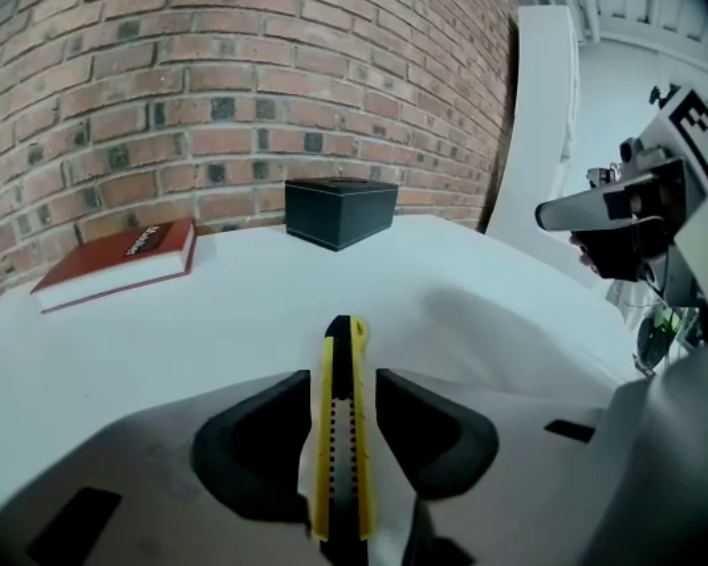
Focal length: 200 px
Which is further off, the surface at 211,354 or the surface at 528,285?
The surface at 528,285 is the more distant one.

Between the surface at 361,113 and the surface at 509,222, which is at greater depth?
The surface at 509,222, it's more distant.

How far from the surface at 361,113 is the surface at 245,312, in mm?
Close to 474 millimeters.

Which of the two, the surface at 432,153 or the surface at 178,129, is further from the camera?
The surface at 432,153 lies farther out.

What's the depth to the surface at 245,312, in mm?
173 millimeters from the camera.

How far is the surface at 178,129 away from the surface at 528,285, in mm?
My estimate is 641 millimeters.

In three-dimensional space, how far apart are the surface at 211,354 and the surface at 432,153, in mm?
Roughly 724 millimeters in a straight line.

